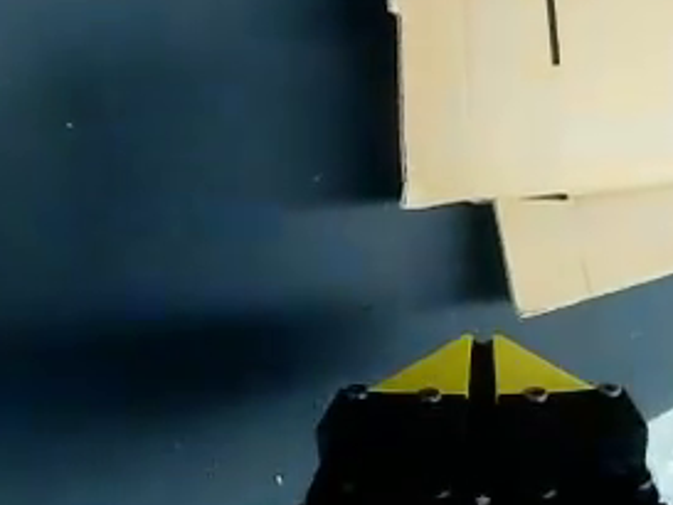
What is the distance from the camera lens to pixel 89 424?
13.4cm

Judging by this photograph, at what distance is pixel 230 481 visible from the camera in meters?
0.148

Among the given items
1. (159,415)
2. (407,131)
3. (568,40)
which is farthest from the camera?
(568,40)

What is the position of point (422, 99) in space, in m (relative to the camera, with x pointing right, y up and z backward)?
(0.020, 0.037, -0.120)

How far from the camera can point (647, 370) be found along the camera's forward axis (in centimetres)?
19.4

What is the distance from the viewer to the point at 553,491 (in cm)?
6.7

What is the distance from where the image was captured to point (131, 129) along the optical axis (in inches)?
5.07

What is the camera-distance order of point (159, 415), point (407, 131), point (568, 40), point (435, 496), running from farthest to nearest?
point (568, 40), point (159, 415), point (407, 131), point (435, 496)

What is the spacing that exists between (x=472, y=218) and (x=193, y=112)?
0.090 metres

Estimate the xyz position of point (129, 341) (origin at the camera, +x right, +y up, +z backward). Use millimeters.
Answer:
(-58, -26, -136)

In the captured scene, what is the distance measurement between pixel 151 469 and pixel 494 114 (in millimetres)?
154

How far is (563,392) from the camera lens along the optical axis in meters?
0.085

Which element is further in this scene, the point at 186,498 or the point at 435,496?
the point at 186,498

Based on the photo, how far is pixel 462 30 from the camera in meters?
0.144

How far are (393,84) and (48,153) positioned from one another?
10.2 centimetres

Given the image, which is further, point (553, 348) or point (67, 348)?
point (553, 348)

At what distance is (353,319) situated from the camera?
15.3 centimetres

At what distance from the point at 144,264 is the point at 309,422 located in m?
0.065

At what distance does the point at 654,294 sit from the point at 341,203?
0.142 m

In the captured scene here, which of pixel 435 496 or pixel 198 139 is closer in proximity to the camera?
pixel 435 496

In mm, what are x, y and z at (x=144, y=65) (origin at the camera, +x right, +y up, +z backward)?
(-54, 46, -127)

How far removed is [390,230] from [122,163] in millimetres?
79

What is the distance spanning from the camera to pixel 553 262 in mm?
155
